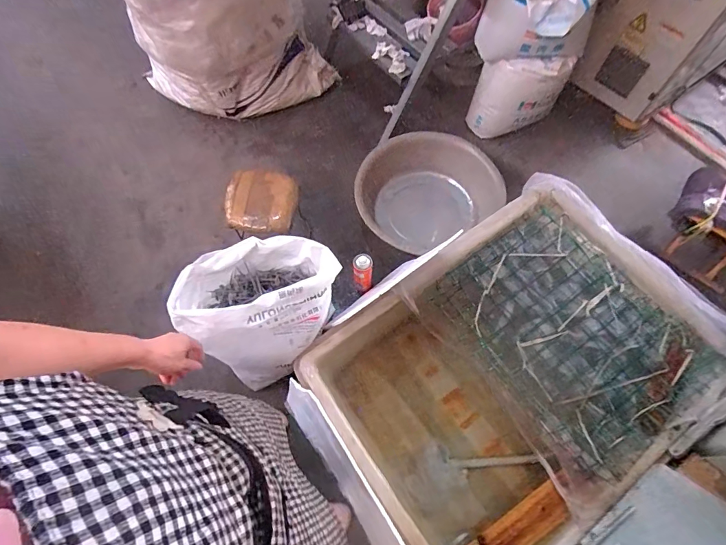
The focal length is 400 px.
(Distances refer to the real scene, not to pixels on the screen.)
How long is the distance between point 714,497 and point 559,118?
150.7 centimetres

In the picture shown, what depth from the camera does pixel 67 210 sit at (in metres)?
1.709

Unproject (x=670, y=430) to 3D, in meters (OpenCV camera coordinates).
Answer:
(0.831, 0.426, 1.073)

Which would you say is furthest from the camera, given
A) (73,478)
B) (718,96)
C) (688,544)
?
(718,96)

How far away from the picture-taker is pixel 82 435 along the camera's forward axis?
24.5 centimetres

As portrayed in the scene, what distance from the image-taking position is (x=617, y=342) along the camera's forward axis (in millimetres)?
1210

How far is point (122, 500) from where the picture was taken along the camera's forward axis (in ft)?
0.720

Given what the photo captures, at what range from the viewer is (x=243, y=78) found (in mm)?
1587

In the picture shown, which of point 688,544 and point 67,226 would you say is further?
point 67,226

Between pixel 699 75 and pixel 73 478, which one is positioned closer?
pixel 73 478

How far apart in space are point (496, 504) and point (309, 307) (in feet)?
2.515

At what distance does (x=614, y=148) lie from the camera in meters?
1.877

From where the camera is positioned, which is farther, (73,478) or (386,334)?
(386,334)

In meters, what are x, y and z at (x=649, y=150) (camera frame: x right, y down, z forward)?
(1.316, -0.561, 1.825)

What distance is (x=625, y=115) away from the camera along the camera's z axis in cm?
170.2

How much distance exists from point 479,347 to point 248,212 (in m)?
0.864

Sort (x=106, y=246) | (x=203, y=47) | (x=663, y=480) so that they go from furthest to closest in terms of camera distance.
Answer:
(x=106, y=246) → (x=203, y=47) → (x=663, y=480)

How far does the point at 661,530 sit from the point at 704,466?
0.228 metres

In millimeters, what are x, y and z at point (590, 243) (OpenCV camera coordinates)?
(750, -94, 1310)

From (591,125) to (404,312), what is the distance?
1.312 metres

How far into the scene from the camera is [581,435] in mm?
1065

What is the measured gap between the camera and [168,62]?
1.548 metres

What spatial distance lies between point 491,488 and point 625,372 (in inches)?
20.43
